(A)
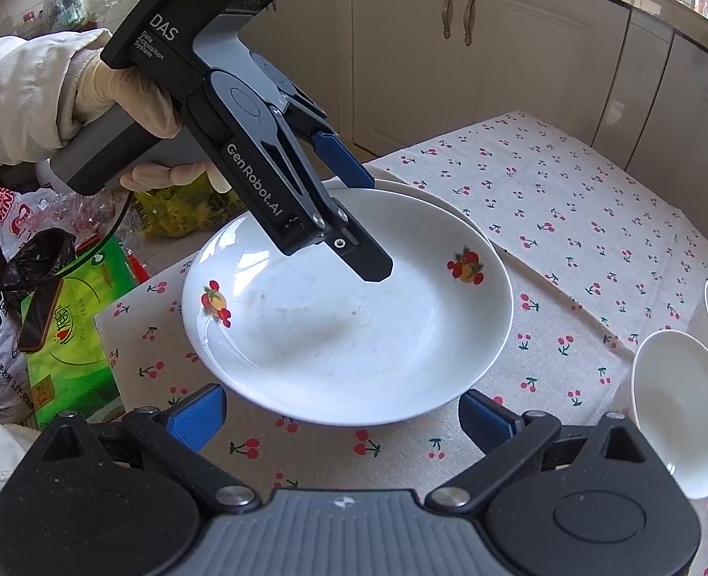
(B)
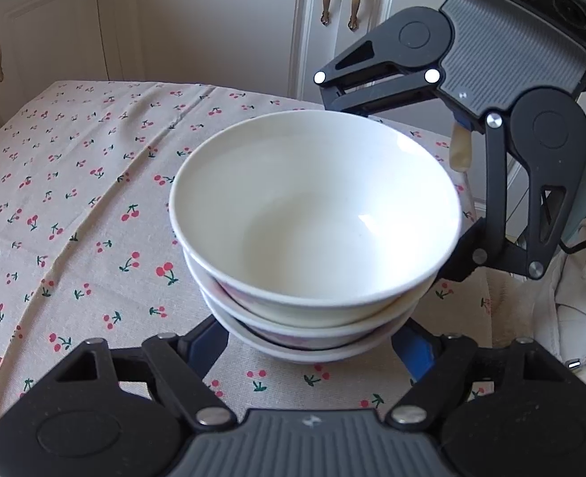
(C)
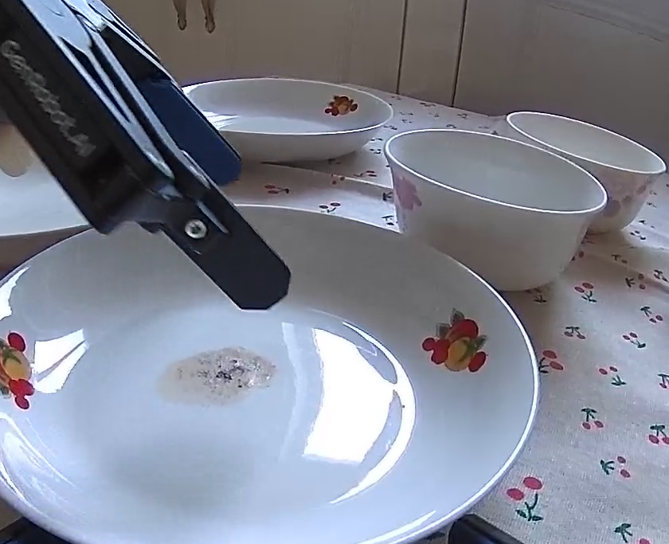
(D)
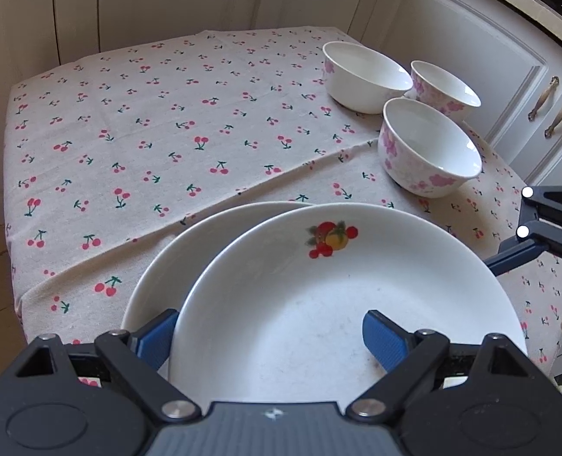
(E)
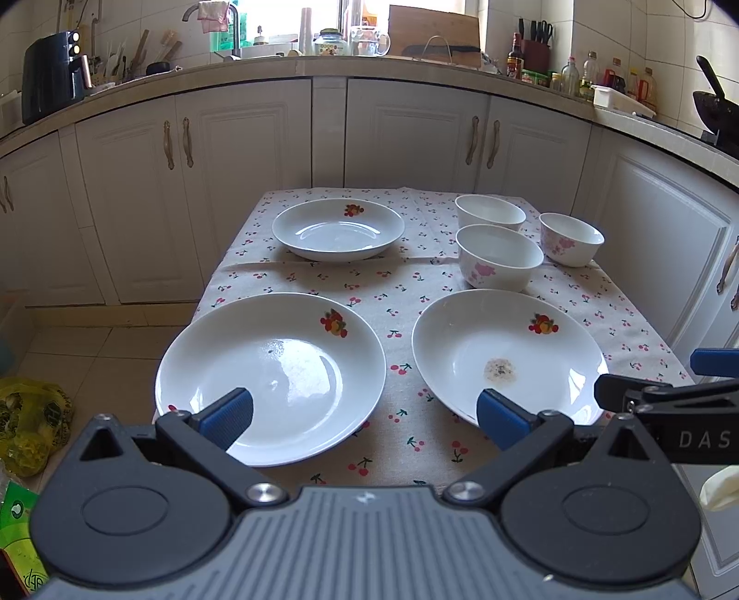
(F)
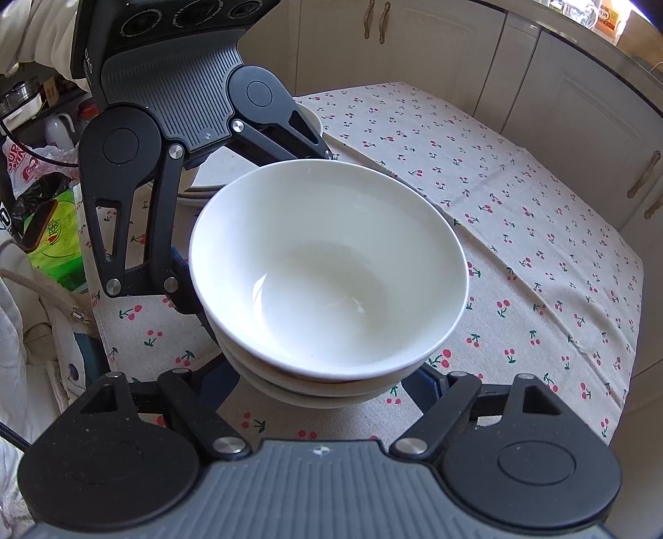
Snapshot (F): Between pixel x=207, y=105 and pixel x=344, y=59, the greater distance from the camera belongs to pixel x=344, y=59.
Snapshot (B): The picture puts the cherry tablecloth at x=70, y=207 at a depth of 9.0 in.
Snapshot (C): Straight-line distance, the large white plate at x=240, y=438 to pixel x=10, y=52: 4.6 in.
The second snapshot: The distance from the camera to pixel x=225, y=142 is 5.6 in.
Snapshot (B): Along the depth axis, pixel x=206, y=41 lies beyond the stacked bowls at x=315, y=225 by 19.7 in.
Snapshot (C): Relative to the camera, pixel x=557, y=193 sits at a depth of 11.6 in.
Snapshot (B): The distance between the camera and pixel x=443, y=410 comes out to 2.4 in.
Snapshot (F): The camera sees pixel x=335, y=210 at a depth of 5.8 in.
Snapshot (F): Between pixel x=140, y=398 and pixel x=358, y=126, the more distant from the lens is pixel x=358, y=126.
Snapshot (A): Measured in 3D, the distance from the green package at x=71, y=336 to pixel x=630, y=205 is 32.4 in.
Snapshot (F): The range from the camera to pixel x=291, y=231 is 5.8 in.
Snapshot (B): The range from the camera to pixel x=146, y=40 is 26.6 in.
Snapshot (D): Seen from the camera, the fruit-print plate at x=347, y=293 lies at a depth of 6.8 in.
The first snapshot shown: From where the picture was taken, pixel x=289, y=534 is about 1.8 in away.
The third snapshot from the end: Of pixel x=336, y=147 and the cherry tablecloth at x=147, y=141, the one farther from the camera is pixel x=336, y=147.
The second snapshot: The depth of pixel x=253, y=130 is 5.8 in.
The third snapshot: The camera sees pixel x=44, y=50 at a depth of 4.5 in.
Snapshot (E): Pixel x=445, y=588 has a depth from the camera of 1.3 in.
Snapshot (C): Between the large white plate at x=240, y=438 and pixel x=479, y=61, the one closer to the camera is the large white plate at x=240, y=438.
